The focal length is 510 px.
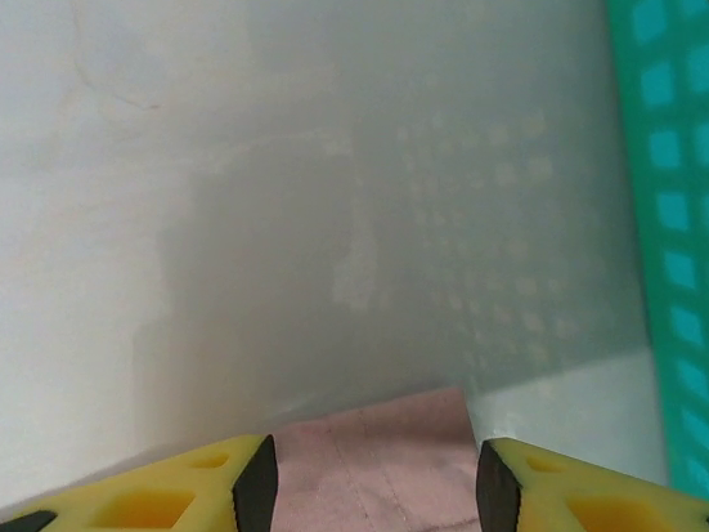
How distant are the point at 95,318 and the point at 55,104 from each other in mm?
37

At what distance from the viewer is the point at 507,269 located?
4.06 inches

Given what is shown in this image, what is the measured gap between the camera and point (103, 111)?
0.289ft

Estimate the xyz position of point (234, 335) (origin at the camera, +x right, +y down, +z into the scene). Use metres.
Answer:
(-0.023, 0.013, 0.096)

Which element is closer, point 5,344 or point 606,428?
point 5,344

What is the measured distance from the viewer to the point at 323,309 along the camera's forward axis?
3.86 inches

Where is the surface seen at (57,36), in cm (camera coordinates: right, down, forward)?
(-4.9, -3.8, 8.6)

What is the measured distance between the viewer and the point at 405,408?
103 millimetres

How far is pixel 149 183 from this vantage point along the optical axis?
91mm

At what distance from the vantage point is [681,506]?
0.210 ft

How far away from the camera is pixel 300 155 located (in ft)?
0.31

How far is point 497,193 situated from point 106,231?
74 mm

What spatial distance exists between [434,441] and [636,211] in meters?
0.06

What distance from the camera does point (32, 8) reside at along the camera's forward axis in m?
0.09

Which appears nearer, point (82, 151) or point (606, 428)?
point (82, 151)

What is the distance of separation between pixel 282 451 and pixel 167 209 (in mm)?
51

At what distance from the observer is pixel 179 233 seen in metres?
0.09

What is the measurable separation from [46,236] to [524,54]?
9.4 centimetres

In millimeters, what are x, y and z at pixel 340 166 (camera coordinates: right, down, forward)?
(-3, -19, 95)

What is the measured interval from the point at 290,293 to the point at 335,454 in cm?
3.4
